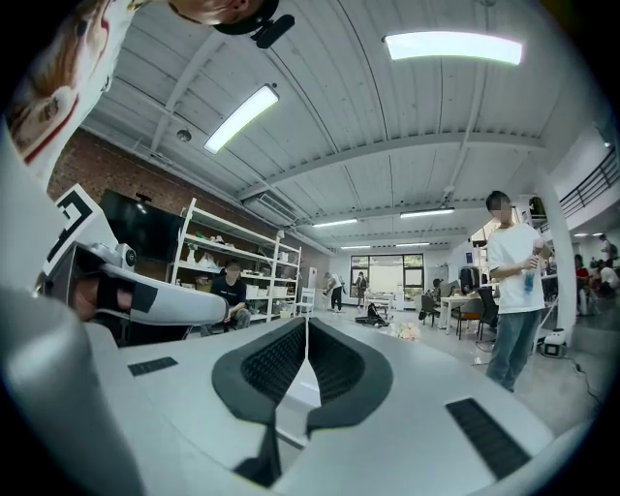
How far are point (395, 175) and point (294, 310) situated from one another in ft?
12.651

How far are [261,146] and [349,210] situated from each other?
2623 mm

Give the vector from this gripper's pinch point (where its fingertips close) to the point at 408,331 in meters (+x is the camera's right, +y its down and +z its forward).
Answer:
(0.592, 0.456, 0.581)

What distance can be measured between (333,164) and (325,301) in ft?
16.605

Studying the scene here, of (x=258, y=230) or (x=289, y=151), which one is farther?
(x=258, y=230)

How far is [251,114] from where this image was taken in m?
1.137

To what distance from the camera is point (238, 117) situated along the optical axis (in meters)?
1.153

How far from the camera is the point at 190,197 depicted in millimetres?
2323

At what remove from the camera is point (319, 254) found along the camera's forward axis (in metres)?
6.473

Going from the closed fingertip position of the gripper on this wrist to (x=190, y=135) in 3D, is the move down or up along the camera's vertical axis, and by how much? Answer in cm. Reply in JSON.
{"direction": "up", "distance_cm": 145.8}

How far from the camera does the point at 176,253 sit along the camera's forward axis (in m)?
1.645

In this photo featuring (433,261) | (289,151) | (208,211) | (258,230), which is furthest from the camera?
(433,261)

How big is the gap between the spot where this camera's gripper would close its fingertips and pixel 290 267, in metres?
4.662

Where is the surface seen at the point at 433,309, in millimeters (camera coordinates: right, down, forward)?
(3068, 1581, 2775)

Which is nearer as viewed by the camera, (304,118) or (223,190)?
(304,118)

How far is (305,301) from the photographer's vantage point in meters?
4.340

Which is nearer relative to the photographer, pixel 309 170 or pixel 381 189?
pixel 309 170

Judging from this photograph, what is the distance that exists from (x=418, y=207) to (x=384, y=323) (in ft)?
9.796

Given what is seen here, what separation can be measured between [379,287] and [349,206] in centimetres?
357.9

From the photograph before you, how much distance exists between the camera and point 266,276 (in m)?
3.384

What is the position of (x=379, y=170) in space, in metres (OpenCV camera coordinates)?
(1.233, -1.319, 2.246)

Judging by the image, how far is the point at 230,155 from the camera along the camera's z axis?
83.62 inches

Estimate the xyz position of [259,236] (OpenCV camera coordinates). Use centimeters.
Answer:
(-107.5, -18.4, 306.9)

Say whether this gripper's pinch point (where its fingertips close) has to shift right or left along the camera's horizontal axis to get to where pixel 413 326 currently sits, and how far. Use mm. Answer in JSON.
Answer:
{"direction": "right", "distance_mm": 636}

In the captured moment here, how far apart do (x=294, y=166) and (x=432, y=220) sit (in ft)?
13.423

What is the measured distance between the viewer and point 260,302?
11.302ft

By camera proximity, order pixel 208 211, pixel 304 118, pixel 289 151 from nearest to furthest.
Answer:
pixel 304 118 < pixel 289 151 < pixel 208 211
